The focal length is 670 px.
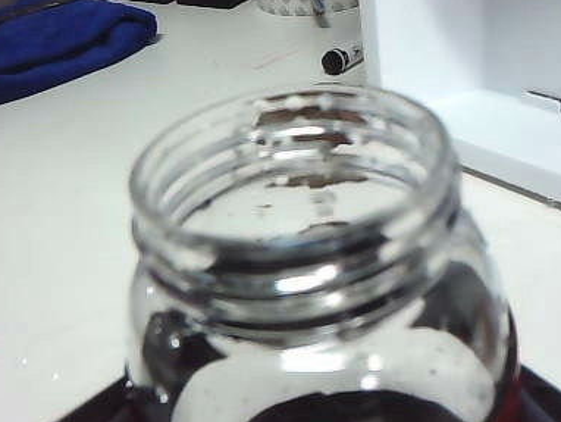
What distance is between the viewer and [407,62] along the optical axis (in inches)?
13.07

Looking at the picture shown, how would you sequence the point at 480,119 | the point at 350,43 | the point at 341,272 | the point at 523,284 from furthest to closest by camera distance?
the point at 350,43
the point at 480,119
the point at 523,284
the point at 341,272

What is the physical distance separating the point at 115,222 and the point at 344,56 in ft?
0.65

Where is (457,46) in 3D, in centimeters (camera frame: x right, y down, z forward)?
(8.9, -8.3, 33.2)

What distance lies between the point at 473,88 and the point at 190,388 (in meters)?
0.29

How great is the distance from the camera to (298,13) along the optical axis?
561mm

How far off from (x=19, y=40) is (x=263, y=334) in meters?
0.48

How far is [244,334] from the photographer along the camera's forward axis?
0.09 meters

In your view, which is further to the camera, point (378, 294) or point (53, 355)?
point (53, 355)

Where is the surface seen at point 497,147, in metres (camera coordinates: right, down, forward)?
(0.099, -0.029, 0.299)

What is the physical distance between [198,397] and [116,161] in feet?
1.02

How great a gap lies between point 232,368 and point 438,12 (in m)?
0.27

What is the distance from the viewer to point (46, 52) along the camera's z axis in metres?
0.50

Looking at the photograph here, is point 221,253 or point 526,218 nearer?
point 221,253

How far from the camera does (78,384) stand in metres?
0.25

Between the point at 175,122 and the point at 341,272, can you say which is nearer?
the point at 341,272

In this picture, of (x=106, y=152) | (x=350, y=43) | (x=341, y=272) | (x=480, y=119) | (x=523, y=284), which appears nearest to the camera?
(x=341, y=272)

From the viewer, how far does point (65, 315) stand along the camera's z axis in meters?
0.28

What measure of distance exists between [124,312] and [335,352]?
0.654 ft

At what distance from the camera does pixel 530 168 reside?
0.28 meters

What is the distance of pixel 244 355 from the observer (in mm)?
93

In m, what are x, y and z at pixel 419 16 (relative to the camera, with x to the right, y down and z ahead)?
(0.067, -0.094, 0.320)

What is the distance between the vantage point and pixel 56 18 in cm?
54.7
